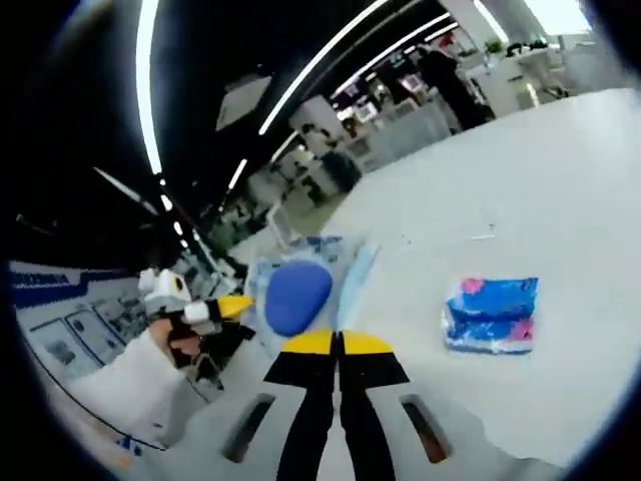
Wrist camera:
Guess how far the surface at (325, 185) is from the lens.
about 449.3 cm

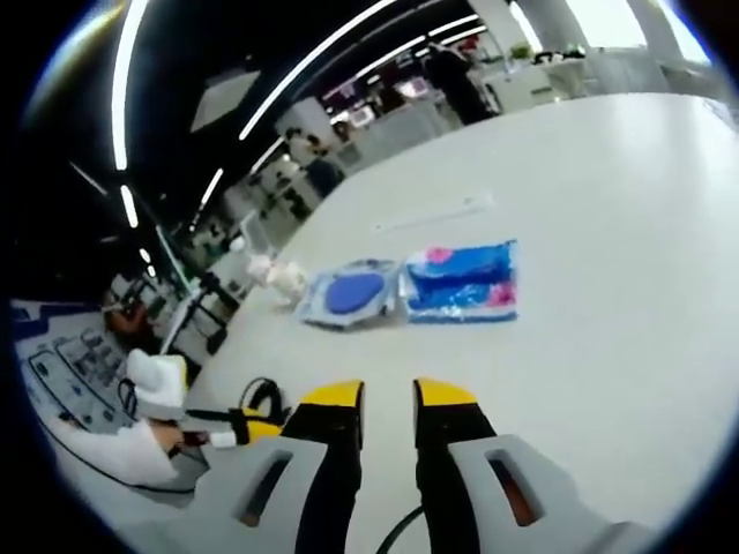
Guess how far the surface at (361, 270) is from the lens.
about 40.0 cm

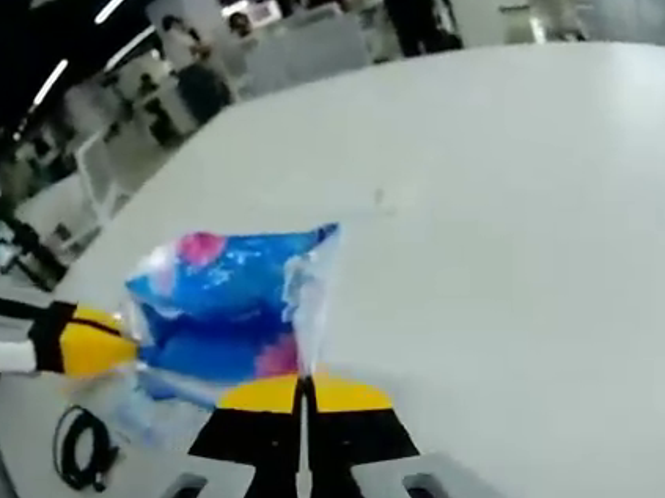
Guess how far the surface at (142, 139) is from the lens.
about 401.9 cm

